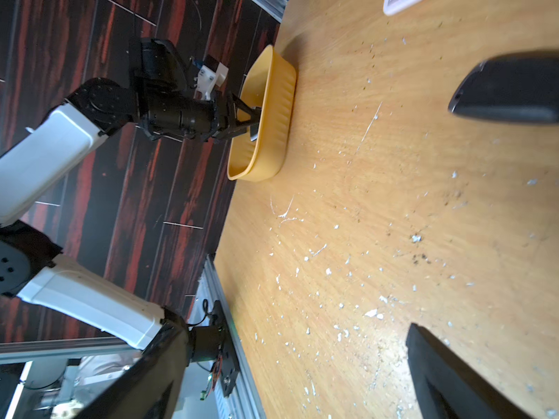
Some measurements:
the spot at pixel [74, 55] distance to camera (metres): 0.533
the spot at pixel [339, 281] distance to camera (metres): 0.271
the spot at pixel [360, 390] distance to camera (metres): 0.222
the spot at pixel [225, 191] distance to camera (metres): 0.758
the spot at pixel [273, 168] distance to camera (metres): 0.441
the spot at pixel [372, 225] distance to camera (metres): 0.243
